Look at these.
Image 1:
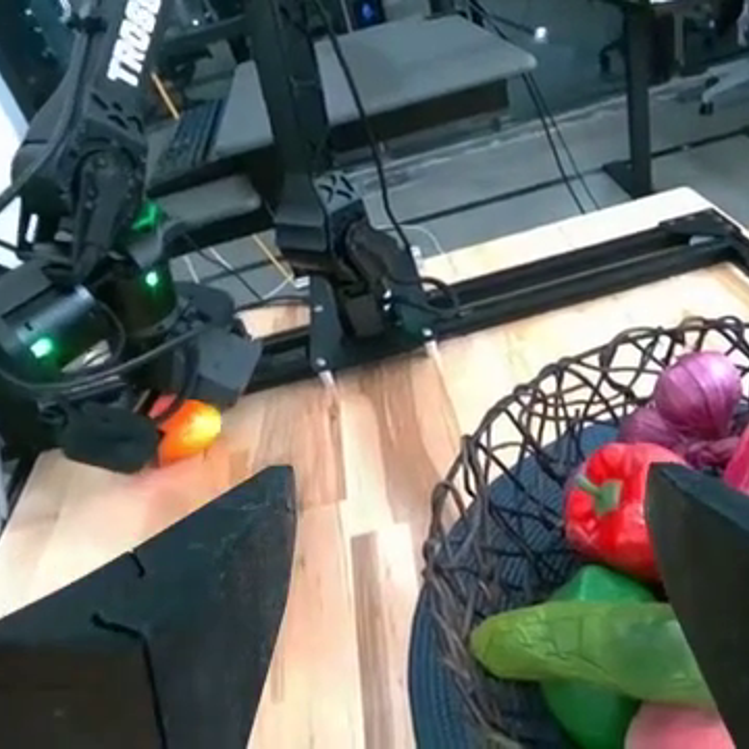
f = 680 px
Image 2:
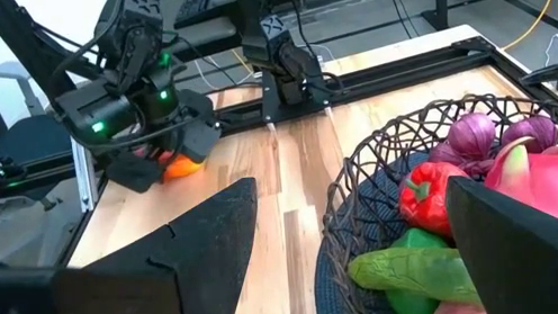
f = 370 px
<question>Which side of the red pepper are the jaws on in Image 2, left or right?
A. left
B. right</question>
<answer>A. left</answer>
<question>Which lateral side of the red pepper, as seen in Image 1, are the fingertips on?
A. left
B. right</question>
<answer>A. left</answer>
